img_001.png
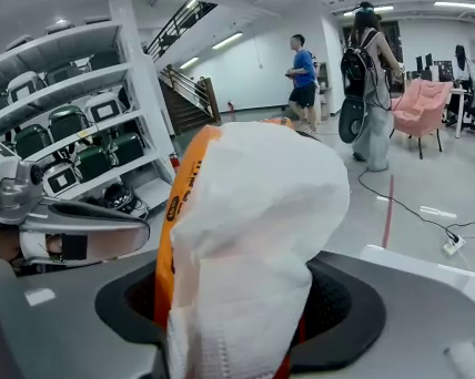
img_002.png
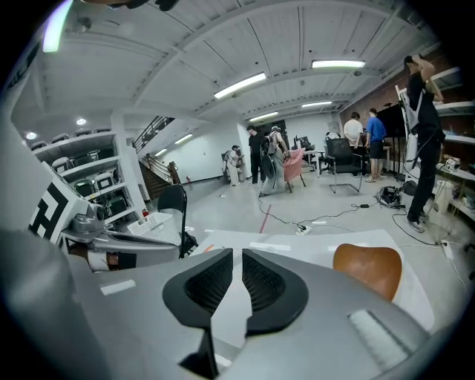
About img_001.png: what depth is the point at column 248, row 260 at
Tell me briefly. Close to 6.8 centimeters.
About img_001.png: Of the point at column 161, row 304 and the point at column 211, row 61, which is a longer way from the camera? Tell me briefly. That would be the point at column 211, row 61.
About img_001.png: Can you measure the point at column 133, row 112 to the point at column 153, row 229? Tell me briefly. The distance is about 106.2 centimeters.
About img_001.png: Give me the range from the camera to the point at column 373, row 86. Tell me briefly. Roughly 103.8 centimeters.
